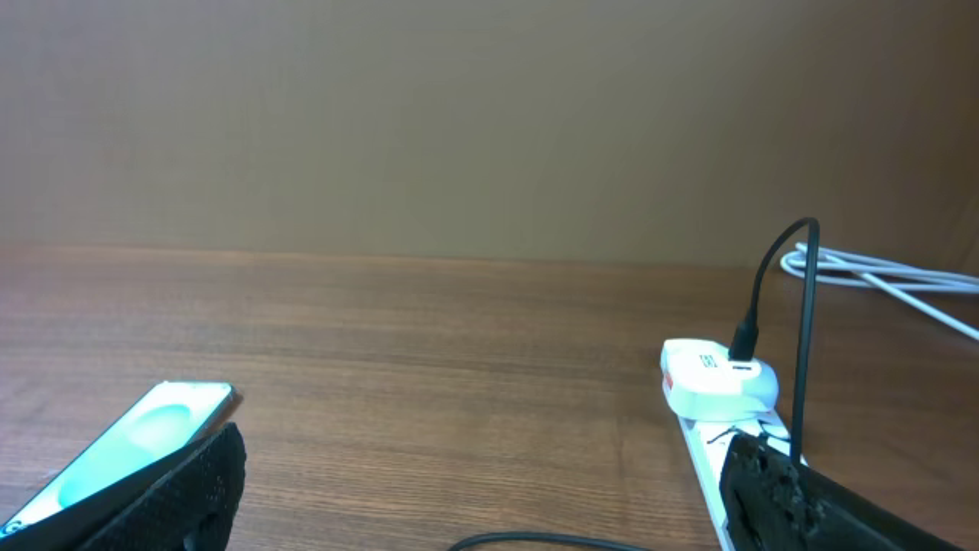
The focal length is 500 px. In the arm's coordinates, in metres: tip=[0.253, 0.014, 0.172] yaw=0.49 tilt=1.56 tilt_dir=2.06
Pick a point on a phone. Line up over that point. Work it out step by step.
Phone: at (181, 407)
Spot straight below the gripper: below the image
Gap right in the image ≈ -0.230 m
Gap up in the image ≈ 0.221 m
Image right, in the arm's axes = (cos(yaw), sin(yaw)) = (cos(0.49), sin(0.49)) = (0.882, 0.471)
Image up, in the arm's axes = (-sin(yaw), cos(yaw)) = (-0.471, 0.882)
Move = gap right · image right + gap up · image up = -0.230 · (0.882, 0.471) + 0.221 · (-0.471, 0.882) = (-0.307, 0.087) m
Target = tip + move = (0.253, 0.014) + (-0.307, 0.087) = (-0.054, 0.101) m
Distance to move = √((-0.307)² + 0.087²) = 0.319 m
Lined up before the move (within 0.02 m)? 0.319 ≥ 0.02, so no
